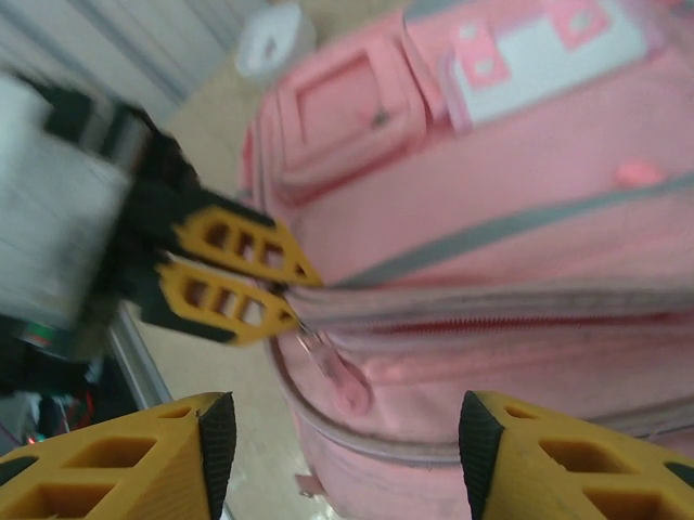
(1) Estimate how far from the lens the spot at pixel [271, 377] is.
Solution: Approx. 34.8 cm.
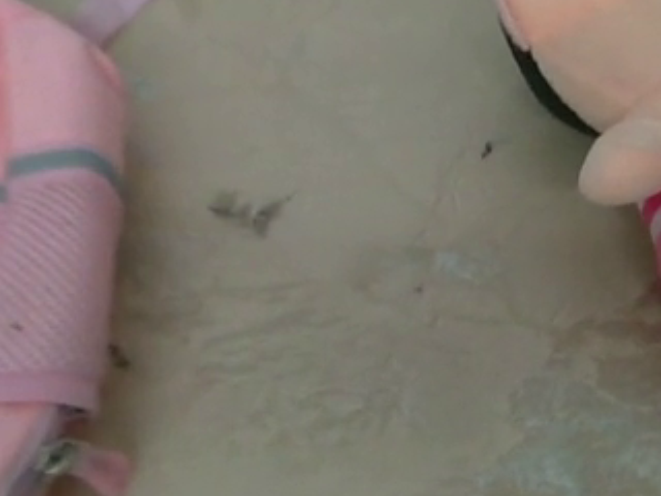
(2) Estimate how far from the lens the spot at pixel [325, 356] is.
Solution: Approx. 28.5 cm.
